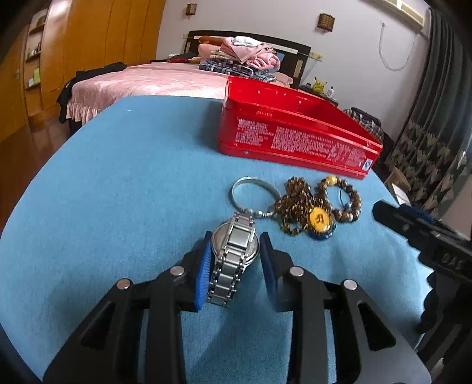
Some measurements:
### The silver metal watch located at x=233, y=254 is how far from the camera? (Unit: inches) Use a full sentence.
The silver metal watch located at x=233, y=254 sits 3.9 inches from the camera.

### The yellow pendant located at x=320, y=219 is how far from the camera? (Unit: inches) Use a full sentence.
The yellow pendant located at x=320, y=219 sits 6.1 inches from the camera.

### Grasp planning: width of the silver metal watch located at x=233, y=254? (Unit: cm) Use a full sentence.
The real width of the silver metal watch located at x=233, y=254 is roughly 2.5 centimetres.

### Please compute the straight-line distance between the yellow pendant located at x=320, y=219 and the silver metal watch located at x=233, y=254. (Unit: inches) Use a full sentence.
The yellow pendant located at x=320, y=219 and the silver metal watch located at x=233, y=254 sit about 3.8 inches from each other.

